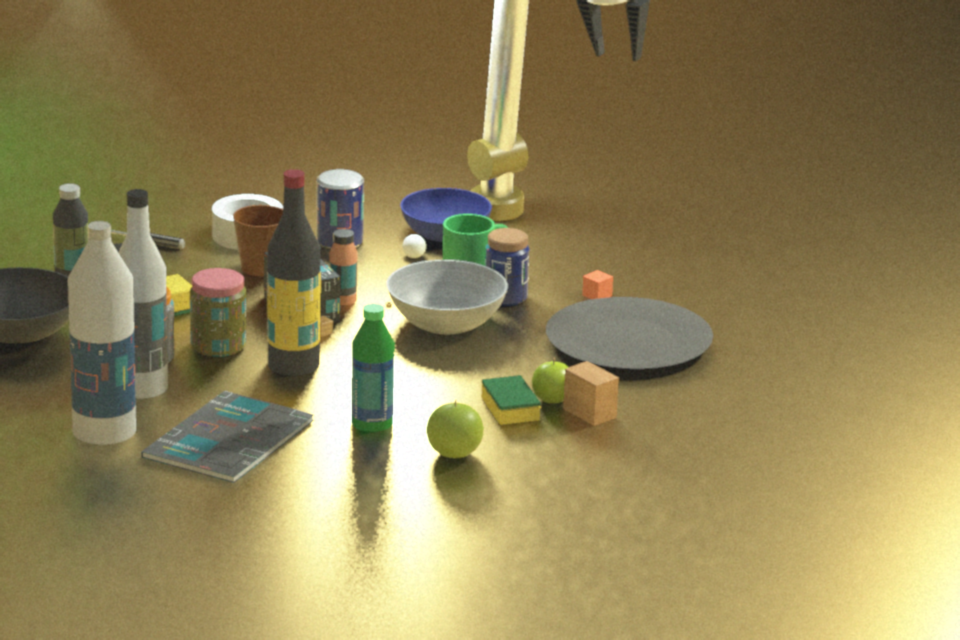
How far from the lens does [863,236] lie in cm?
533.6

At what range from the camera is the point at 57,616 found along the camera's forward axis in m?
4.185

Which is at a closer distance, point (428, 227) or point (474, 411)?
point (474, 411)

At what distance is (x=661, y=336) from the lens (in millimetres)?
4968

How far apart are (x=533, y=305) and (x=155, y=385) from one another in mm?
641

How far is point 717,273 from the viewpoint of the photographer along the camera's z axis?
5191mm

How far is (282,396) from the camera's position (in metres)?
4.763

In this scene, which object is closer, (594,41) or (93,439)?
(93,439)

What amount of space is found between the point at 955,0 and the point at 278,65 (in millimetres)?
1343

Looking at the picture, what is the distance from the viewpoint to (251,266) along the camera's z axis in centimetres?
513.1

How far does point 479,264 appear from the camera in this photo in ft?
16.759

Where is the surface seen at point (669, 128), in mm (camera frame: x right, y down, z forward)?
(326, -330, 5739)

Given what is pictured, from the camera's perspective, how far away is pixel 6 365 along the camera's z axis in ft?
15.852

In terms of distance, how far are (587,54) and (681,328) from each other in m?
1.188

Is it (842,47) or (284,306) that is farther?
(842,47)

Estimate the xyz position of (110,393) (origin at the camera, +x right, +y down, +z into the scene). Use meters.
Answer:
(-0.508, 0.101, 4.583)

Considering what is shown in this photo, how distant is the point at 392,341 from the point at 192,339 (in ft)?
1.266
